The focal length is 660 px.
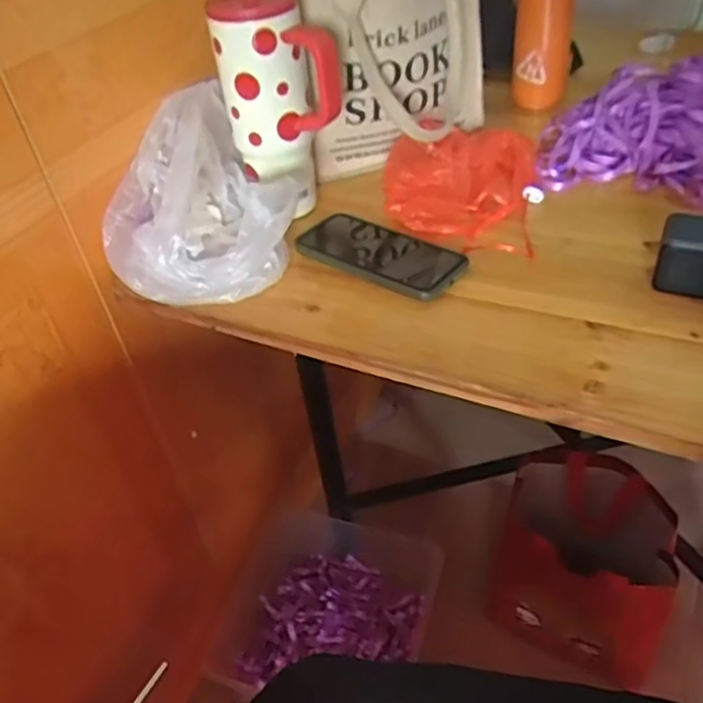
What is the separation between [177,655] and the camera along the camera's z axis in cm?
96.8

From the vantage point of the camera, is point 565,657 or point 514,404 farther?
point 565,657

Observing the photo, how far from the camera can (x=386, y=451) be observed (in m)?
1.440

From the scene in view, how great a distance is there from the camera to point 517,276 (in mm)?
598

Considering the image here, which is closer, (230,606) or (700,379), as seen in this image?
(700,379)

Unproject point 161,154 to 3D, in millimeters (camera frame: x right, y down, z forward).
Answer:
(-193, -200, 669)

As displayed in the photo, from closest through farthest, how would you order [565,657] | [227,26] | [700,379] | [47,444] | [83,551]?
1. [700,379]
2. [227,26]
3. [47,444]
4. [83,551]
5. [565,657]

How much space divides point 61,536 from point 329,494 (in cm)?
49.9

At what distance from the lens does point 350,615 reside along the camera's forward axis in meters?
1.072

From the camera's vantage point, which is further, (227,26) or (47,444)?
(47,444)

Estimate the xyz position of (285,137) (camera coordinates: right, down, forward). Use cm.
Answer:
(-6.8, -22.1, 68.0)

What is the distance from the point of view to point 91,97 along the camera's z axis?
64.9cm

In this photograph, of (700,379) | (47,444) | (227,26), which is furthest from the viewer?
(47,444)

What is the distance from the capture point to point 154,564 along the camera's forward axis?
0.915 m

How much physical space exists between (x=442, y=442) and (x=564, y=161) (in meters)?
0.761

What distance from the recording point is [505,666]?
1.061 meters

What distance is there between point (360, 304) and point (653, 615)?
1.995 feet

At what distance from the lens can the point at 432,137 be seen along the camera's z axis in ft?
2.289

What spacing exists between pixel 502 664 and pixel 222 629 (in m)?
0.454

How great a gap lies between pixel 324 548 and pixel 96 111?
0.831m

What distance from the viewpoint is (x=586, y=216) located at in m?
0.673

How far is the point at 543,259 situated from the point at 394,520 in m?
0.630

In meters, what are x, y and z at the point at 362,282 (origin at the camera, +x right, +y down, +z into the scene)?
(0.010, -0.066, 0.622)
